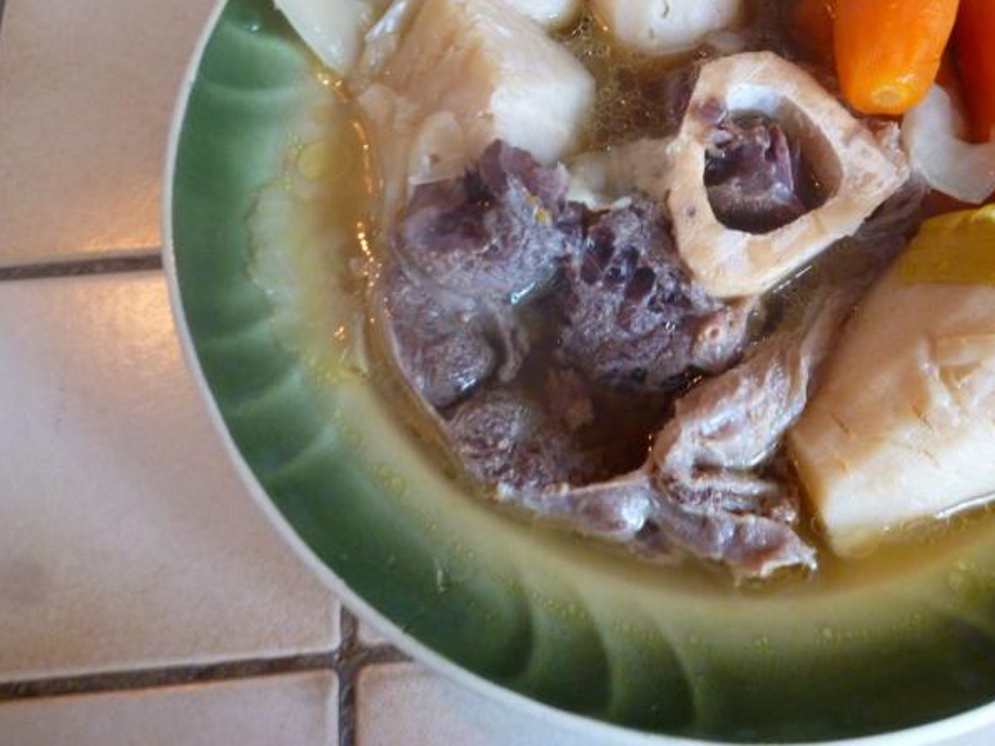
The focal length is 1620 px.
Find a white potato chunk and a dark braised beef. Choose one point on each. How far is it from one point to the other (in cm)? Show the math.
White potato chunk: at (957, 401), depth: about 33.3 cm
Dark braised beef: at (608, 347), depth: about 35.5 cm
Difference across the image: about 7.3 cm
Depth difference = 35.5 - 33.3 = 2.2 cm
Straight-line distance = sqrt(difference across the image^2 + depth difference^2) = sqrt(7.3^2 + 2.2^2) = 7.6 cm
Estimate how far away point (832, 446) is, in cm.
34.2
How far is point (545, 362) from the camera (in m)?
0.365
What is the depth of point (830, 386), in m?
0.350
